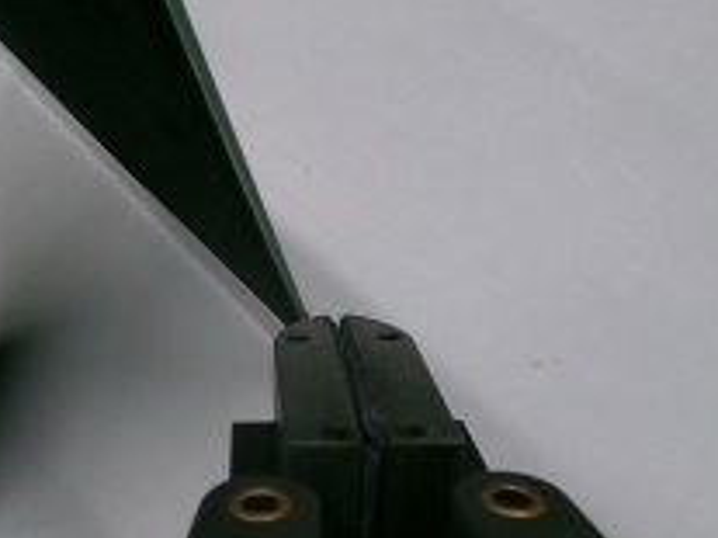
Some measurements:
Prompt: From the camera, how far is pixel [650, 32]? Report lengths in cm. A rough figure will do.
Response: Approximately 29 cm

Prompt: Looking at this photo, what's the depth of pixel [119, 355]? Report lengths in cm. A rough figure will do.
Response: Approximately 19 cm

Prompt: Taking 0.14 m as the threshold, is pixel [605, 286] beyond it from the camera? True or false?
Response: True

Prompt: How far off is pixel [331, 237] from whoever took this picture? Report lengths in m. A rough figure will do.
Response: Approximately 0.22 m

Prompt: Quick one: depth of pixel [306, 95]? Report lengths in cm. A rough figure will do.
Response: Approximately 26 cm

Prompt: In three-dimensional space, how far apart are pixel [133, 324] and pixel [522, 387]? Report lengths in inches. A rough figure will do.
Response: Approximately 4 in

